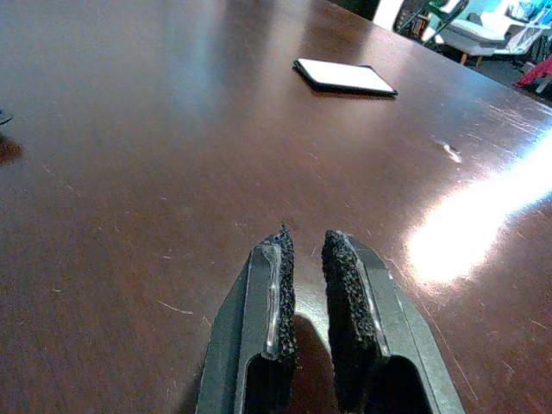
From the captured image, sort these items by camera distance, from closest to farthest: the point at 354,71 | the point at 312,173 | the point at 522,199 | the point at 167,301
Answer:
the point at 167,301 < the point at 312,173 < the point at 522,199 < the point at 354,71

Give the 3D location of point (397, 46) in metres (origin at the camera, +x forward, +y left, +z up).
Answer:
(0.517, -0.179, 0.233)

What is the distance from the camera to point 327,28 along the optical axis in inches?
19.57

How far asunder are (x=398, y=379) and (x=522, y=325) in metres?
0.115

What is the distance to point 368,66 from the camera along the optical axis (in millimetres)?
383

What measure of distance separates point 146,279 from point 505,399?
0.429ft

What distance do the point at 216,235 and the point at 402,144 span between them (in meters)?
0.174

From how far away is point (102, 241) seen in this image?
0.426 feet

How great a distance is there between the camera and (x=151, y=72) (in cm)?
24.8

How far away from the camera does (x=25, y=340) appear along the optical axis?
99mm

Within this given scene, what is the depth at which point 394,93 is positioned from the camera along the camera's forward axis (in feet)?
1.110

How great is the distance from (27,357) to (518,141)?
1.276 ft

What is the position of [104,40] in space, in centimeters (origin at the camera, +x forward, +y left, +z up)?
(27.2, 13.6, 12.8)

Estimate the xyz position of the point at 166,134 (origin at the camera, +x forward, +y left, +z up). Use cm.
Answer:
(19.3, 6.1, 3.7)

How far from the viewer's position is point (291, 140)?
0.224 metres

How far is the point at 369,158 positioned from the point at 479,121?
18.9cm

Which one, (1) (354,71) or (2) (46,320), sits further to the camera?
(1) (354,71)

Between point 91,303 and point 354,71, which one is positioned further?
point 354,71

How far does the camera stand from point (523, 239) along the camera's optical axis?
0.200 m

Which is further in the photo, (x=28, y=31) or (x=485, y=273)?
(x=28, y=31)

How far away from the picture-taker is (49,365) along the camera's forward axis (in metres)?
0.096

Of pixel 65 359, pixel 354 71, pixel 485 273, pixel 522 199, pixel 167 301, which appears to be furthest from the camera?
pixel 354 71
